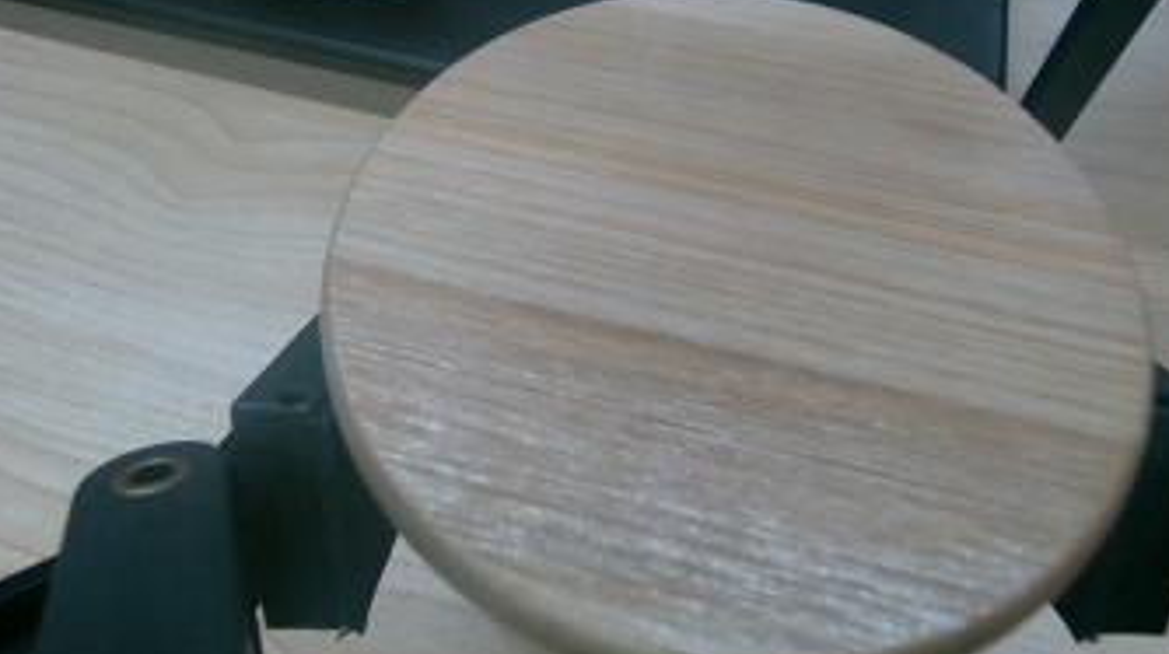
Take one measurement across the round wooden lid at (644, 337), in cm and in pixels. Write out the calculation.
Actual size ≈ 7.7 cm
Opposite edges: (323, 337), (1146, 337)
Apparent size = 1146 - 323 = 823 px
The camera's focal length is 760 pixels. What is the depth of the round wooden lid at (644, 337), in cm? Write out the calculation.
Depth = focal length × actual size / apparent size = 760 × 7.7 / 823 = 7.1 cm
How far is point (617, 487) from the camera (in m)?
0.06
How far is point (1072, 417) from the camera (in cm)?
6.7
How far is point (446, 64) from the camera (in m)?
0.22
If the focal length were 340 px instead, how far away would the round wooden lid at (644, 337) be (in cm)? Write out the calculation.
Depth = focal length × actual size / apparent size = 340 × 7.7 / 823 = 3.2 cm
